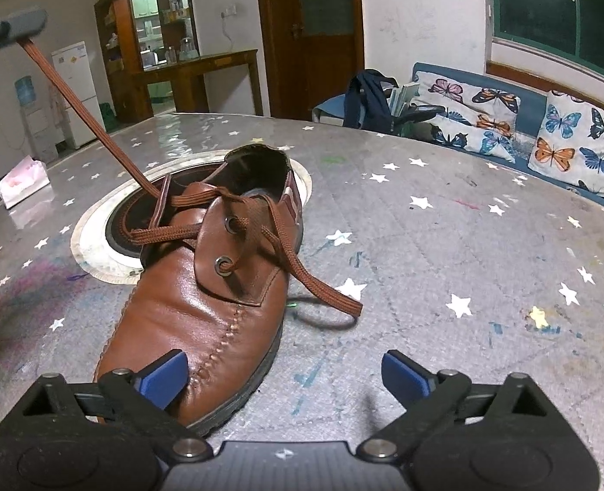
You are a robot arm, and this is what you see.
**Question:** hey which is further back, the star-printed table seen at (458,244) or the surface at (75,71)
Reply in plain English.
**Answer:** Between the star-printed table seen at (458,244) and the surface at (75,71), the object deeper in the scene is the surface at (75,71).

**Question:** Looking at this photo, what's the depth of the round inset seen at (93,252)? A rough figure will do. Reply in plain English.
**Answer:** The distance between the camera and the round inset seen at (93,252) comes out to 31 centimeters.

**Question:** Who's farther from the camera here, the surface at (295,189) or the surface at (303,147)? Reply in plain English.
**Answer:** Measured from the camera, the farther of the surface at (295,189) and the surface at (303,147) is the surface at (303,147).

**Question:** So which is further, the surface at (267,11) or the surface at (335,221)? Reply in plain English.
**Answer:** Ranking the surface at (267,11) and the surface at (335,221) by depth, the farther comes out as the surface at (267,11).

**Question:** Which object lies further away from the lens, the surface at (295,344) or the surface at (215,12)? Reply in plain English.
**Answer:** Of the surface at (295,344) and the surface at (215,12), the one with the larger depth is the surface at (215,12).

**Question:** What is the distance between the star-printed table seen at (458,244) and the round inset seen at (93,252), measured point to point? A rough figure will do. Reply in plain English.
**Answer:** In the real scene, the star-printed table seen at (458,244) and the round inset seen at (93,252) are separated by 39 centimeters, point to point.

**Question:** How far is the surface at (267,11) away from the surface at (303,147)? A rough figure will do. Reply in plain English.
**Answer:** The distance from the surface at (267,11) to the surface at (303,147) is 223 centimeters.

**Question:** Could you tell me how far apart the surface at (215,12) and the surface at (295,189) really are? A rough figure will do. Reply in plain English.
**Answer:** The segment joining the surface at (215,12) and the surface at (295,189) has a length of 290 centimeters.

